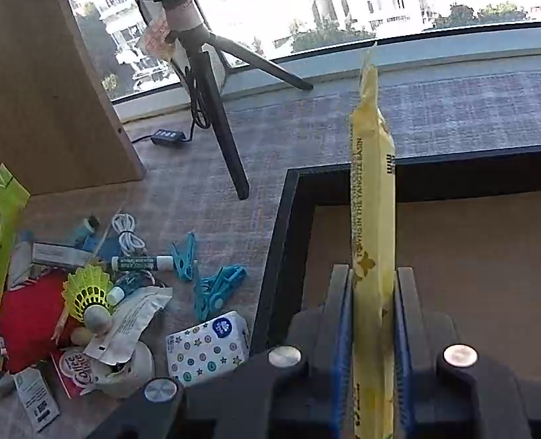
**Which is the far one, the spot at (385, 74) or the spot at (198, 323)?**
The spot at (385, 74).

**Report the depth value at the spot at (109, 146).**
Approximately 20.6 in.

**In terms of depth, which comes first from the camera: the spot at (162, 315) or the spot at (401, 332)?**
The spot at (401, 332).

